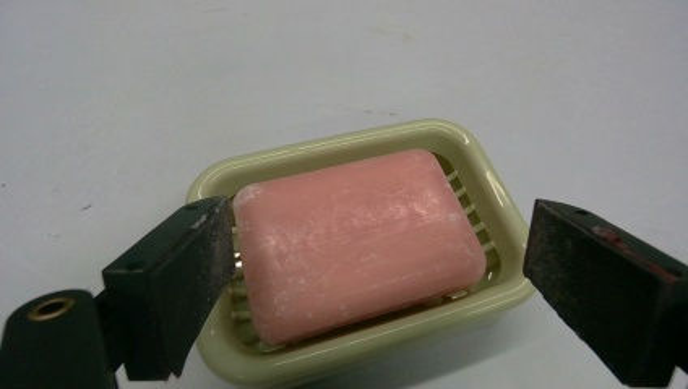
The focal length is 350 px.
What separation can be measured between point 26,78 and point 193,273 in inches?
8.55

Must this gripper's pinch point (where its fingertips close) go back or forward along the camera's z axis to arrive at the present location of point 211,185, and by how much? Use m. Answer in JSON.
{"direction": "forward", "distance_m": 0.023}

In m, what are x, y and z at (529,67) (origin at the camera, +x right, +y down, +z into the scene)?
(0.119, -0.082, 0.224)

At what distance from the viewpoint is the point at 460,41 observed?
0.234 meters

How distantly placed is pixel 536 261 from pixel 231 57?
0.204 metres

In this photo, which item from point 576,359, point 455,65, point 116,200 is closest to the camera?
point 576,359

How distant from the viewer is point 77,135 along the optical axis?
18.4cm

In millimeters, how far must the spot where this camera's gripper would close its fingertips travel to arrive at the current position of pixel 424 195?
21

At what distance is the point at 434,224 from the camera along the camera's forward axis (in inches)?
4.56

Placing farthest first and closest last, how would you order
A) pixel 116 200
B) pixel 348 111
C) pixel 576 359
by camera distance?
pixel 348 111 → pixel 116 200 → pixel 576 359

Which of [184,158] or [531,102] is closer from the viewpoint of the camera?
[184,158]

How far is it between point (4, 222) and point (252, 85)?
135 millimetres

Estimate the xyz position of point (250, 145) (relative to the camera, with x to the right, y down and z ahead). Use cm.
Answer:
(-4.9, -2.6, 18.5)

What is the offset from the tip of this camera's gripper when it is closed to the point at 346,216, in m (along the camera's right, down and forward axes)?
(-0.009, 0.000, 0.002)

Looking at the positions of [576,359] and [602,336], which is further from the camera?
[576,359]

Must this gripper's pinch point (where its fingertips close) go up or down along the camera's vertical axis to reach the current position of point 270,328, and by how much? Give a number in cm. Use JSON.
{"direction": "down", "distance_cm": 3.2}

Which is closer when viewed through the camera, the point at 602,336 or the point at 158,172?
the point at 602,336

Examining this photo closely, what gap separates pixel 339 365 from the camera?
0.110 meters

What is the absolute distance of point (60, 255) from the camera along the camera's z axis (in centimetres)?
15.2

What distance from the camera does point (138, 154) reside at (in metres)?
0.180

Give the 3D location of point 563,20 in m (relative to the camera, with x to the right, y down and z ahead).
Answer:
(0.157, -0.125, 0.250)

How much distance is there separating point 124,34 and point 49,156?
9.7 cm

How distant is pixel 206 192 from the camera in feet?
0.444

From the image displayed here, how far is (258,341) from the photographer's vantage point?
0.112 meters

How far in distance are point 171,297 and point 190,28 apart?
0.725ft

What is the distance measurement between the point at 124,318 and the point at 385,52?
0.210 m

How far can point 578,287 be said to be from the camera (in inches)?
2.94
